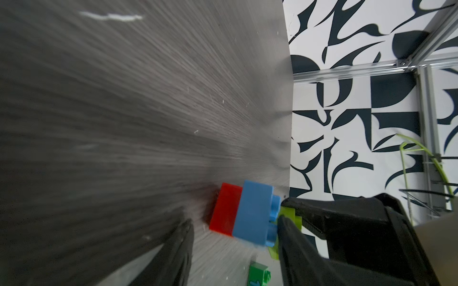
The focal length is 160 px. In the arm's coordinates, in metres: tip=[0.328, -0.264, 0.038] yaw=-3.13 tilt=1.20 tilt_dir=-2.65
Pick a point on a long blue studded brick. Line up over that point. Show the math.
Long blue studded brick: at (258, 209)
Where the gripper would land: (233, 228)
Offset right in the image: about 0.003 m
Offset up in the image: about 0.012 m
Image right, in the arm's axes = (cos(yaw), sin(yaw)) = (cos(-3.13), sin(-3.13)) = (-1.000, -0.012)
Image up, in the arm's axes = (-sin(yaw), cos(yaw)) = (0.012, -1.000)
Move = offset right * image right + offset up * image up = 0.003 * (-1.000, -0.012) + 0.012 * (0.012, -1.000) = (-0.003, -0.012) m
New position = tip + move = (0.328, -0.264) + (-0.003, -0.012) = (0.325, -0.276) m
Length of the move = sqrt((-0.003)^2 + (-0.012)^2) = 0.012 m
Already lined up (within 0.02 m)? 0.012 < 0.02, so yes
